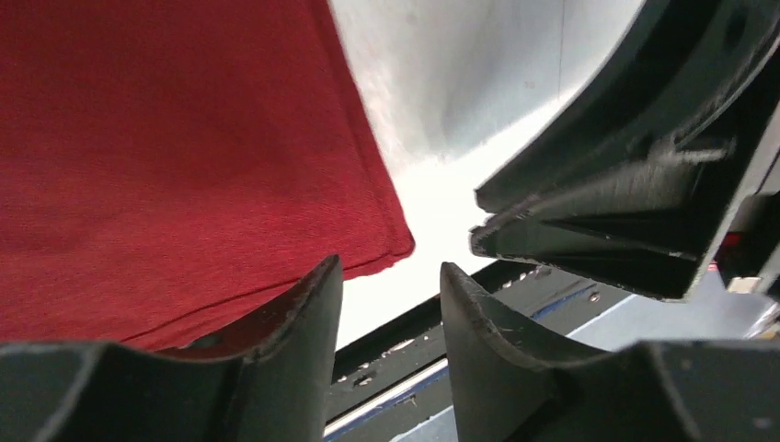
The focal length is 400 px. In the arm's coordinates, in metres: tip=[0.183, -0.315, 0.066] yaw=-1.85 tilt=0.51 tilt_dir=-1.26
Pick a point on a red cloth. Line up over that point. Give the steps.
Red cloth: pixel (193, 174)
Where the gripper would land: (343, 204)
Offset right in the image ≈ -0.058 m
Offset up in the image ≈ 0.029 m
Image right, in the arm's axes = (cos(yaw), sin(yaw)) = (cos(-1.85), sin(-1.85)) = (-0.276, -0.961)
Image up, in the arm's axes = (-sin(yaw), cos(yaw)) = (0.961, -0.276)
Move = offset right × image right + offset up × image up = -0.058 × (-0.276, -0.961) + 0.029 × (0.961, -0.276) = (0.044, 0.048) m
New position = tip + move = (0.183, -0.315) + (0.044, 0.048) = (0.227, -0.267) m
Distance to move = √(0.044² + 0.048²) = 0.065 m
Lined up to begin with (within 0.02 m)? 0.065 ≥ 0.02, so no
